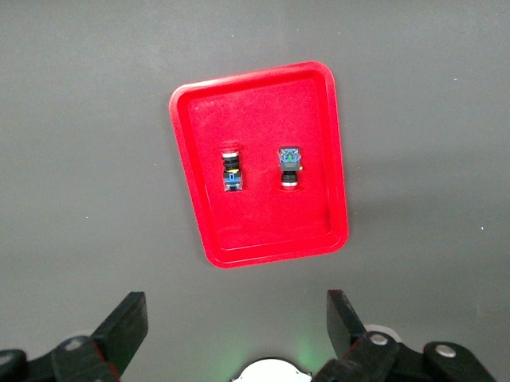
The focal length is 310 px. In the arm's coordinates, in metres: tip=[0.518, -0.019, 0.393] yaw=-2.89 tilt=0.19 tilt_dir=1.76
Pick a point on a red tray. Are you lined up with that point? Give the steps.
Red tray: pixel (264, 230)
Spot straight below the gripper: (253, 167)
Error right in the image ≈ 0.016 m
Error up in the image ≈ -0.122 m
Image right, in the arm's axes = (cos(yaw), sin(yaw)) = (cos(-2.89), sin(-2.89)) = (-0.969, -0.249)
Image up, in the arm's axes = (-sin(yaw), cos(yaw)) = (0.249, -0.969)
Move = error right × image right + error up × image up = 0.016 × (-0.969, -0.249) + (-0.122) × (0.249, -0.969) = (-0.046, 0.114) m
New position = tip + move = (0.518, -0.019) + (-0.046, 0.114) = (0.472, 0.095) m
Length of the move = √((-0.046)² + 0.114²) = 0.123 m
Lined up (within 0.02 m)? 0.123 ≥ 0.02, so no
